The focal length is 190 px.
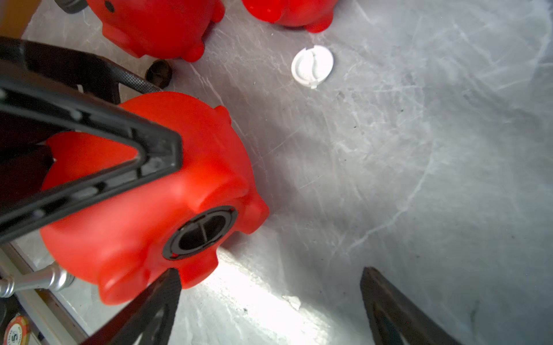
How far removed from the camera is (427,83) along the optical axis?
147 mm

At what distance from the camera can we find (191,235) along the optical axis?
4.15 inches

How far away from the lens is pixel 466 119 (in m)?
0.135

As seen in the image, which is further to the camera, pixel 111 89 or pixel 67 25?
pixel 67 25

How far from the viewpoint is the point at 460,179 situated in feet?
0.422

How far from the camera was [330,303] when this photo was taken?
0.446ft

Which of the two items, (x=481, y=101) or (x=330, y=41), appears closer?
(x=481, y=101)

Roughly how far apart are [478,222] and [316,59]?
0.526ft

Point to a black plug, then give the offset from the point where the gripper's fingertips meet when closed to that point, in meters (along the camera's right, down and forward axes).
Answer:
(201,232), offset (-0.040, -0.017, 0.014)

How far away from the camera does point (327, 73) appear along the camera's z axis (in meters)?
0.165

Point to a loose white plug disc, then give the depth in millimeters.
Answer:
(311, 67), 172 millimeters

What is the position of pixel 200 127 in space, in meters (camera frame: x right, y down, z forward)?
(-0.037, -0.020, 0.102)

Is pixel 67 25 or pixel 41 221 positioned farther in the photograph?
pixel 67 25

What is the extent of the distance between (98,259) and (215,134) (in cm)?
7.2

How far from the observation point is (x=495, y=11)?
0.143 meters

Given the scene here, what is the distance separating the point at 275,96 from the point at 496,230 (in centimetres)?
17.9

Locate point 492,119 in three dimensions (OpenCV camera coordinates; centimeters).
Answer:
(15.0, -3.1, 13.0)

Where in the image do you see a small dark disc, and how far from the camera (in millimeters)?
[158, 73], 230 millimeters

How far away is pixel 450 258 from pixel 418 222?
25 millimetres

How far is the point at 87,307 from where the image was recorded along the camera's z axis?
0.647ft
